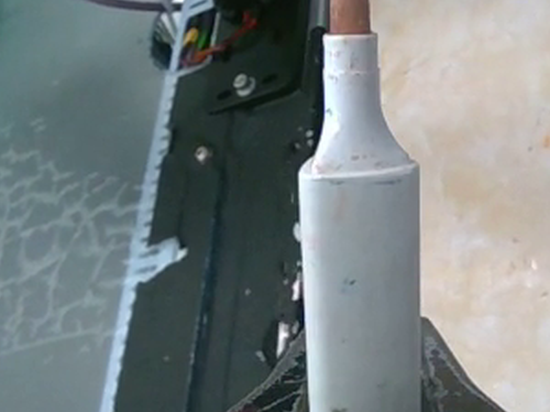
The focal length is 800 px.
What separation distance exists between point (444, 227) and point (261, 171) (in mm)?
130

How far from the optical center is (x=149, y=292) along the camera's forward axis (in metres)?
0.47

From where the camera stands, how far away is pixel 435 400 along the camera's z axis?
0.10 metres

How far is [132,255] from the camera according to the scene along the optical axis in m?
0.49

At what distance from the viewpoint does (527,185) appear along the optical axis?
356 millimetres

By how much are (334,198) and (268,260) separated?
13.46 inches

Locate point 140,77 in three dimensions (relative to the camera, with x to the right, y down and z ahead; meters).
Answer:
(-0.092, -0.090, 0.584)

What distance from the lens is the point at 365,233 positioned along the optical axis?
88 millimetres

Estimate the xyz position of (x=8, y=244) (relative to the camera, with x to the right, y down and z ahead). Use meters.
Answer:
(-0.181, 0.027, 0.582)

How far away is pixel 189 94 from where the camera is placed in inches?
21.09

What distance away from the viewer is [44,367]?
1.625 feet

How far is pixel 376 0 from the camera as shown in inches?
18.91

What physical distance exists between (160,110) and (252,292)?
0.585 feet

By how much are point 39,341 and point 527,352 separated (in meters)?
0.31

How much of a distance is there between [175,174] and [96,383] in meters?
0.13

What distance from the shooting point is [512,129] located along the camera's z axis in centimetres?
37.5

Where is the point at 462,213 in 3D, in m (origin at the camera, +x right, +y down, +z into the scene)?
(0.090, 0.003, 0.371)
